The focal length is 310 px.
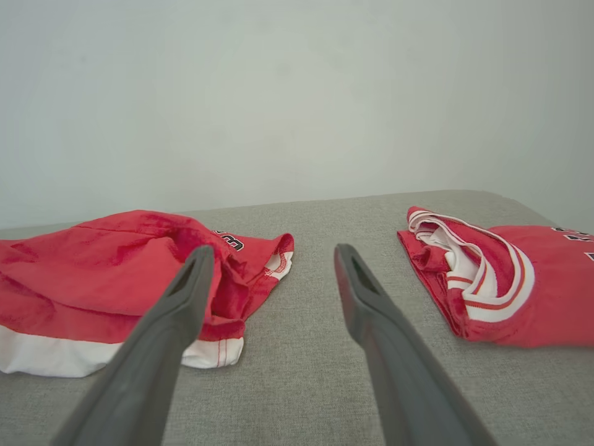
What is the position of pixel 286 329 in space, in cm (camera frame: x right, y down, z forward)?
(-0.9, 8.6, 23.7)

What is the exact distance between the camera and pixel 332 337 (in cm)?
23.0

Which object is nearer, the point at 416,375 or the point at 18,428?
the point at 416,375

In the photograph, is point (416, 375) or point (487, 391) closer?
point (416, 375)

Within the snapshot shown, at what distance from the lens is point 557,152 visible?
0.659m

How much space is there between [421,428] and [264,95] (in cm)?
61.4

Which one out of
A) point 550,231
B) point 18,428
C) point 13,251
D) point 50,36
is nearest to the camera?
point 18,428

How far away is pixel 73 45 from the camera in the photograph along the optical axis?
54.6 cm

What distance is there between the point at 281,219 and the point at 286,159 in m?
0.257

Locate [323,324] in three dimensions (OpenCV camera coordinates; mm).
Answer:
(21, 82, 242)

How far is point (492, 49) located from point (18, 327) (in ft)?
2.571

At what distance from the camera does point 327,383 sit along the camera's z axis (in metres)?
0.199

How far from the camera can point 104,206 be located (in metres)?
0.669

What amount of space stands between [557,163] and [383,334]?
2.668ft

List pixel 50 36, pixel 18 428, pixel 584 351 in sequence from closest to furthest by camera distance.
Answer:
pixel 18 428, pixel 584 351, pixel 50 36

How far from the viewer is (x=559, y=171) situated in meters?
0.675

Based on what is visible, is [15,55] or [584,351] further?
[15,55]

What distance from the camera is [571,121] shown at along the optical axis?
635 mm

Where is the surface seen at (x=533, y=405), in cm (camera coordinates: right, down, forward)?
(14.7, 11.3, 18.1)

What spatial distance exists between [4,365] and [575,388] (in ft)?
1.308

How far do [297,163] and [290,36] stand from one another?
0.730 ft

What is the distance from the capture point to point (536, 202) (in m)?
0.701

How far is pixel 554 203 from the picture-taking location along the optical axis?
2.314 feet
